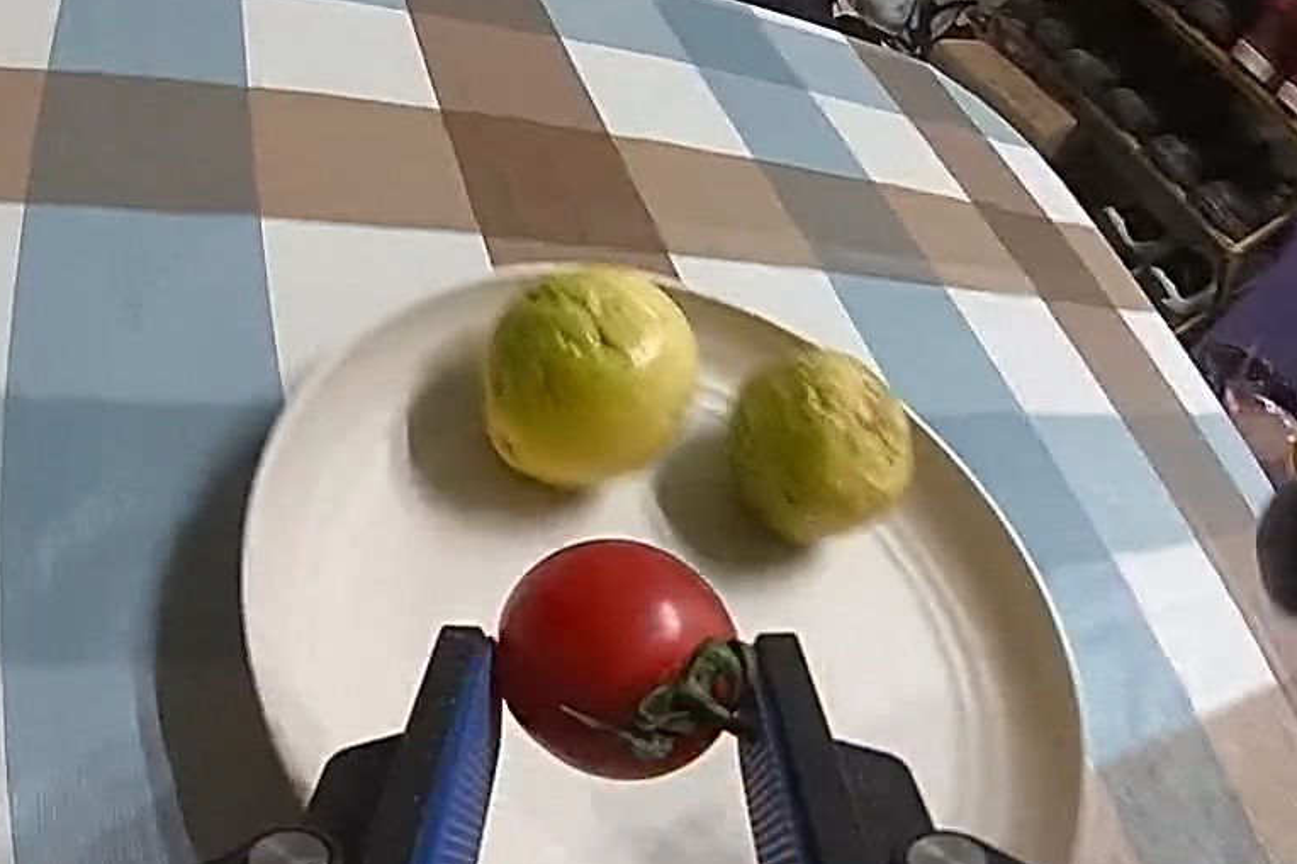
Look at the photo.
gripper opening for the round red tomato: 0.031 m.
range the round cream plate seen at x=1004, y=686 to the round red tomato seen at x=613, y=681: 0.164 m.
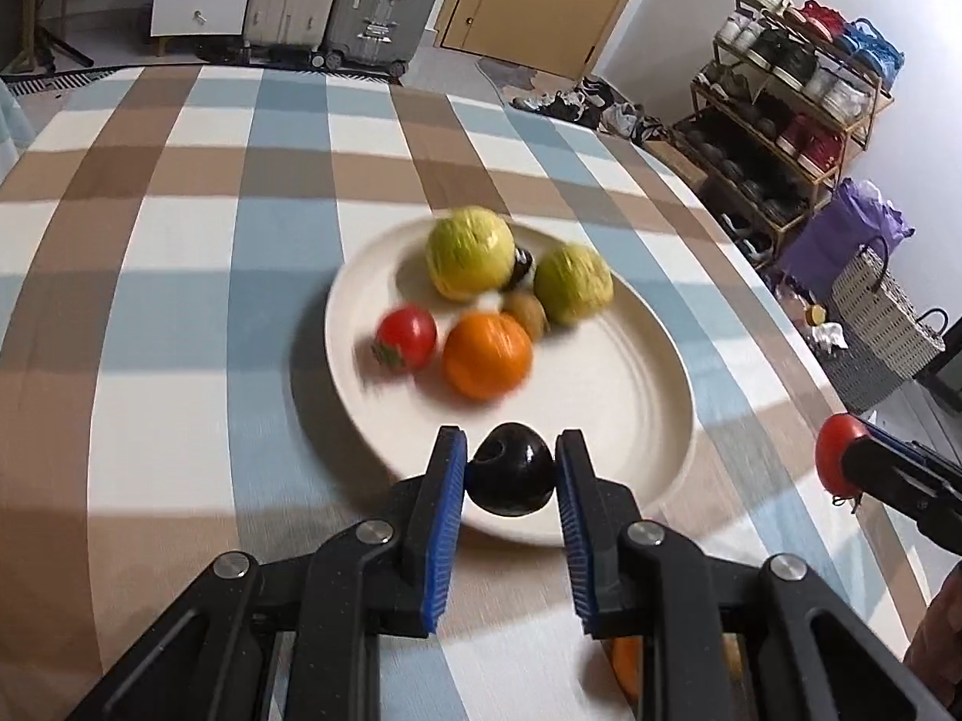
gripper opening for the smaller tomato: 0.028 m.
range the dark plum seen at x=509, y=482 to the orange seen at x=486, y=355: 0.091 m.
